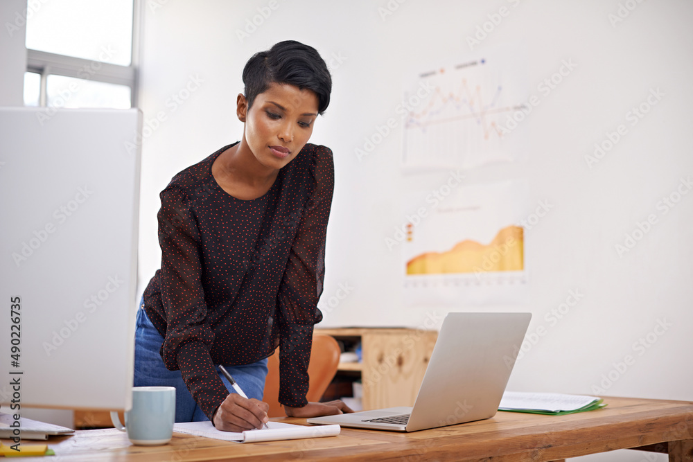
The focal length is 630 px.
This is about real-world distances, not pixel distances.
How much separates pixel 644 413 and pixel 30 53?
4.24 metres

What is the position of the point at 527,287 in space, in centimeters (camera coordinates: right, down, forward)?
(73, 23, 256)

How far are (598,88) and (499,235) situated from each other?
0.69 meters

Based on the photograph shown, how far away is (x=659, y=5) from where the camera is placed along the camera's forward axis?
7.34 feet

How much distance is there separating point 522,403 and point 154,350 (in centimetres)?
78

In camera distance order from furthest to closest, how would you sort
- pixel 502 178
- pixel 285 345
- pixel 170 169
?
pixel 170 169 → pixel 502 178 → pixel 285 345

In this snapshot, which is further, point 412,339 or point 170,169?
point 170,169

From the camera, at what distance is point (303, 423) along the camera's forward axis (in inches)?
43.0

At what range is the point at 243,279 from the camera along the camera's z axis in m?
1.25

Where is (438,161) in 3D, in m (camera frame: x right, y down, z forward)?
(0.42, -0.32, 2.90)

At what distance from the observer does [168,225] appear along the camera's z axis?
1.13m

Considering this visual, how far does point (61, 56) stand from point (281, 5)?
162 centimetres

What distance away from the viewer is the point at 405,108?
308cm

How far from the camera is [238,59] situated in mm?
3965

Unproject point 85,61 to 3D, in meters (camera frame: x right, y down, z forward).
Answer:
(-1.79, -1.16, 4.34)

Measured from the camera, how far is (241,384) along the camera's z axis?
1.32 metres

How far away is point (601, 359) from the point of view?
2309 millimetres

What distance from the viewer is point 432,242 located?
9.50 feet

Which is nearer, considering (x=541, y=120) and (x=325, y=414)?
(x=325, y=414)

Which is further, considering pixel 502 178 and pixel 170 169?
pixel 170 169

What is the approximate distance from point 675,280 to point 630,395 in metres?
0.43

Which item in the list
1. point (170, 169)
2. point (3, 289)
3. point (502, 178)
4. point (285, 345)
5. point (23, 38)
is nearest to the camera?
point (3, 289)

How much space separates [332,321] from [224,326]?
2.12 metres
